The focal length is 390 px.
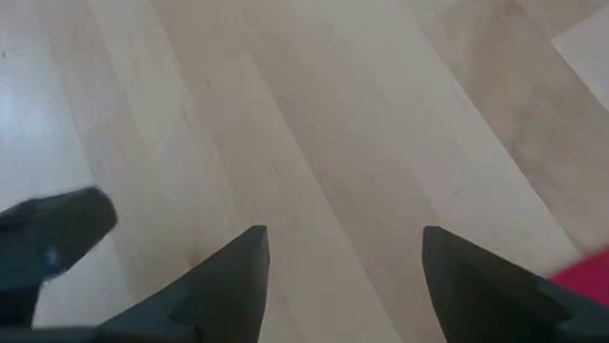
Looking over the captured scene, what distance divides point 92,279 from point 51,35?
197 mm

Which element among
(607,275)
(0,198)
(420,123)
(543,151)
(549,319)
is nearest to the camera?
(549,319)

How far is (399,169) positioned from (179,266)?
0.465ft

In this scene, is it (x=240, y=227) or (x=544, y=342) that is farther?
(x=240, y=227)

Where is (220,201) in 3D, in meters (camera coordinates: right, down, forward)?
(-0.050, 0.018, 0.236)

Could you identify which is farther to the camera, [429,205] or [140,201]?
[140,201]

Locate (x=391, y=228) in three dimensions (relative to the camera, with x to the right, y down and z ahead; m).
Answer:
(0.045, 0.029, 0.199)

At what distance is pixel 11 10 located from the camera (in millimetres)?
338

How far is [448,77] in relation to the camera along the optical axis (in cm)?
20.4

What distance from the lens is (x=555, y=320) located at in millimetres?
58

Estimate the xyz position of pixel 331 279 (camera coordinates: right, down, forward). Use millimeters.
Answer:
(14, 57, 204)

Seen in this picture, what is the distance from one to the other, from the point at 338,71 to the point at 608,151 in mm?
139

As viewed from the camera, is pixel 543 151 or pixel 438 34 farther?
pixel 438 34

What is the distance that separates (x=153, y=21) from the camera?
28.2 cm

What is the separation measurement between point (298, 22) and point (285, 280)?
0.15 metres

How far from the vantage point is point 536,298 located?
0.211 feet

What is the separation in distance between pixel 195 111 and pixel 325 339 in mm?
158

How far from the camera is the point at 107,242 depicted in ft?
0.85

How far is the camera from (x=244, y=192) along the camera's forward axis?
231 mm

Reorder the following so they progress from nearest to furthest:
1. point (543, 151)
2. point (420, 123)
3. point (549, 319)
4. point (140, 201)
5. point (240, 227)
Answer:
1. point (549, 319)
2. point (543, 151)
3. point (420, 123)
4. point (240, 227)
5. point (140, 201)

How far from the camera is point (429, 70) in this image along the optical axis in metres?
0.21

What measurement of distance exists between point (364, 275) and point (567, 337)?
0.15m

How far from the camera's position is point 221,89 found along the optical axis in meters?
0.25
